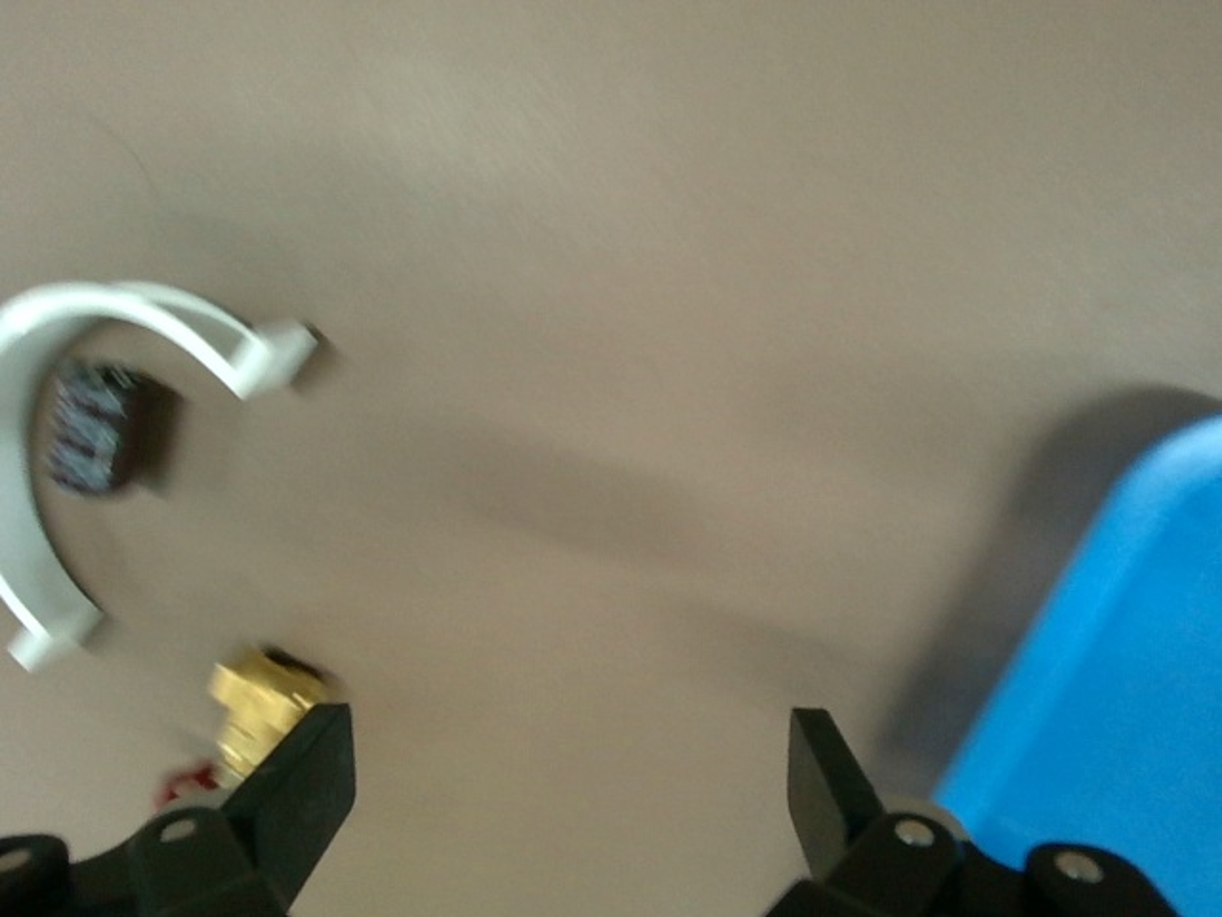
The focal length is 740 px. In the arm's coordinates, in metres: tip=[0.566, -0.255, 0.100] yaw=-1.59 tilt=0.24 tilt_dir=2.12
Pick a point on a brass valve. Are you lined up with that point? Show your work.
Brass valve: at (264, 698)
Spot straight below the gripper: (648, 576)
Error right in the picture ≈ -0.149 m
Error up in the picture ≈ -0.052 m
Picture right, in the arm's axes = (cos(yaw), sin(yaw)) = (cos(-1.59), sin(-1.59)) = (-0.019, -1.000)
Picture up, in the arm's axes = (-sin(yaw), cos(yaw)) = (1.000, -0.019)
Move = error right × picture right + error up × picture up = -0.149 × (-0.019, -1.000) + (-0.052) × (1.000, -0.019) = (-0.049, 0.150) m
Goal = tip + move = (0.566, -0.255) + (-0.049, 0.150) = (0.517, -0.105) m
Distance to move = √((-0.049)² + 0.150²) = 0.158 m
Lined up (within 0.02 m)? 0.158 ≥ 0.02, so no
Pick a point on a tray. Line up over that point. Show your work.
Tray: at (1125, 709)
Spot straight below the gripper: (648, 576)
Error right in the picture ≈ 0.158 m
Error up in the picture ≈ -0.035 m
Picture right, in the arm's axes = (cos(yaw), sin(yaw)) = (cos(-1.59), sin(-1.59)) = (-0.019, -1.000)
Picture up, in the arm's axes = (-sin(yaw), cos(yaw)) = (1.000, -0.019)
Move = error right × picture right + error up × picture up = 0.158 × (-0.019, -1.000) + (-0.035) × (1.000, -0.019) = (-0.038, -0.157) m
Goal = tip + move = (0.566, -0.255) + (-0.038, -0.157) = (0.528, -0.412) m
Distance to move = √((-0.038)² + (-0.157)²) = 0.162 m
Lined up to begin with (within 0.02 m)? 0.162 ≥ 0.02, so no
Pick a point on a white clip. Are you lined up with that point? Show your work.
White clip: at (73, 310)
Spot straight below the gripper: (648, 576)
Error right in the picture ≈ -0.213 m
Error up in the picture ≈ 0.098 m
Picture right, in the arm's axes = (cos(yaw), sin(yaw)) = (cos(-1.59), sin(-1.59)) = (-0.019, -1.000)
Picture up, in the arm's axes = (-sin(yaw), cos(yaw)) = (1.000, -0.019)
Move = error right × picture right + error up × picture up = -0.213 × (-0.019, -1.000) + 0.098 × (1.000, -0.019) = (0.102, 0.211) m
Goal = tip + move = (0.566, -0.255) + (0.102, 0.211) = (0.668, -0.044) m
Distance to move = √(0.102² + 0.211²) = 0.234 m
Lined up (within 0.02 m)? 0.234 ≥ 0.02, so no
